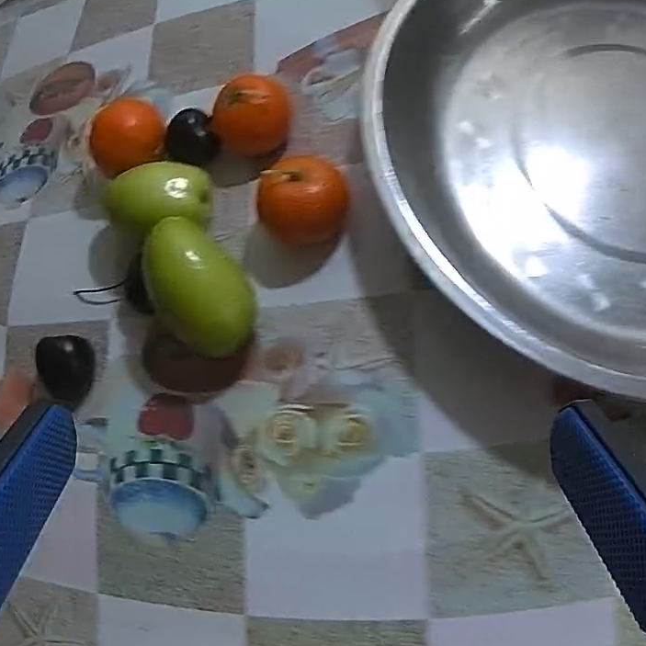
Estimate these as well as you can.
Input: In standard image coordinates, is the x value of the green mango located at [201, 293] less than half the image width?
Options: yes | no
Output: yes
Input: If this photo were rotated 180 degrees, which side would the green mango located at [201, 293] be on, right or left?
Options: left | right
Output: right
